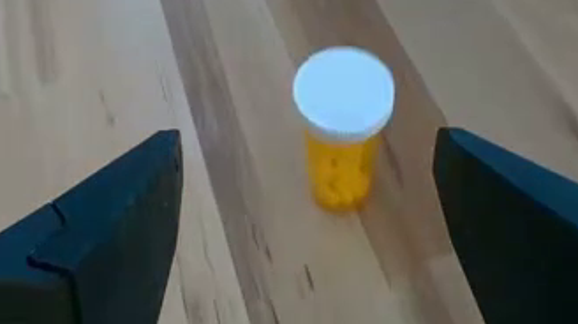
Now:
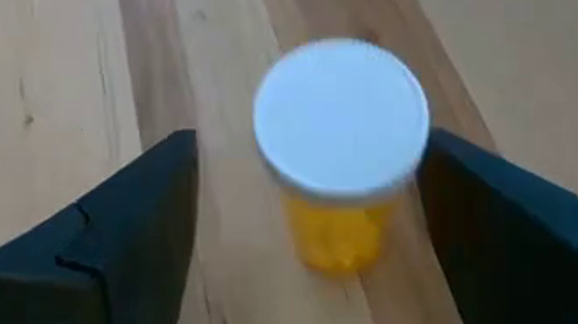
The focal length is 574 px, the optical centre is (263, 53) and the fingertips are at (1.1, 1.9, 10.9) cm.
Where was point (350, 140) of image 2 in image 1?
[352, 103]
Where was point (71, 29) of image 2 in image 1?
[134, 52]
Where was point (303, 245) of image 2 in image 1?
[317, 190]
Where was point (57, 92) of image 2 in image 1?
[129, 99]
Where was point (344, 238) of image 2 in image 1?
[345, 184]
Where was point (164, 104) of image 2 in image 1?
[211, 103]
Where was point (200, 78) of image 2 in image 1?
[234, 84]
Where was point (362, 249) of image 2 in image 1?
[357, 190]
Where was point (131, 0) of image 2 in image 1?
[177, 30]
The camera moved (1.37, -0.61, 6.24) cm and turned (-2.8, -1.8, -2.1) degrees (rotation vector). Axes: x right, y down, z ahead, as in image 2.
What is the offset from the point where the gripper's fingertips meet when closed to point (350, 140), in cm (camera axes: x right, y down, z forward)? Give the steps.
Same point in image 1: (352, 103)
Lens distortion: small
Corrected for the turn = (352, 103) rotated by (2.8, 1.8, 2.1) degrees = (369, 79)
Disparity in y = 79 - 140 = -61 px
Pixels from centre = 79 - 53 = 26 px
Depth = (focal length * move down - pixels from centre * move ahead) / disparity = (574 * (-0.61) - 26 * 6.24) / (-61) = (-350.14 - 162.24) / (-61) = -512.38 / (-61) = 8.4 cm
Right of the camera = (x - centre x) * depth / focal length = (350 - 263) * 8.4 / 574 = 1.3 cm
Down from the camera = (y - centre y) * depth / focal length = (140 - 53) * 8.4 / 574 = 1.3 cm
From the fingertips = (right, down, depth) - fingertips = (1.3, 1.3, 8.4) - (1.1, 1.9, 10.9) = (0.2, -0.6, -2.5) cm
Between the fingers? maybe
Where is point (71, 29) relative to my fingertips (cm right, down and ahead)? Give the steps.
Same point in image 1: (134, 52)
Lens distortion: small
Corrected for the turn = (134, 52) rotated by (2.8, 1.8, 2.1) degrees = (153, 20)
Disparity in x = 153 - 71 = 82 px
Pixels from centre = 153 - 263 = -110 px
Depth = (focal length * move right - pixels from centre * move ahead) / disparity = (574 * 1.37 - (-110) * 6.24) / 82 = (786.38 - (-686.4)) / 82 = 1472.78 / 82 = 18.0 cm
Right of the camera = (x - centre x) * depth / focal length = (71 - 263) * 18.0 / 574 = -6.0 cm
Down from the camera = (y - centre y) * depth / focal length = (29 - 53) * 18.0 / 574 = -0.8 cm
From the fingertips = (right, down, depth) - fingertips = (-6.0, -0.8, 18.0) - (1.1, 1.9, 10.9) = (-7.1, -2.7, 7.1) cm
Between the fingers? no
